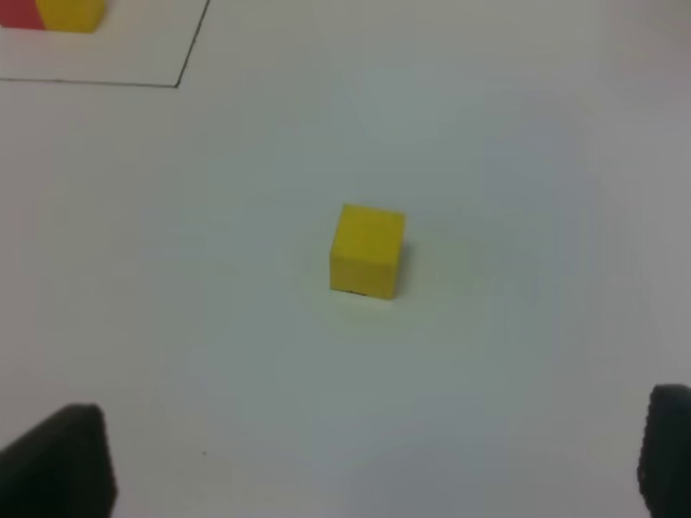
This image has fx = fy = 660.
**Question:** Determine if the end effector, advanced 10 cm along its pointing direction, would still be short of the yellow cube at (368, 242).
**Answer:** yes

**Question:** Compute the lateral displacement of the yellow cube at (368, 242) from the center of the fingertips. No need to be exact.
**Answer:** right by 2 cm

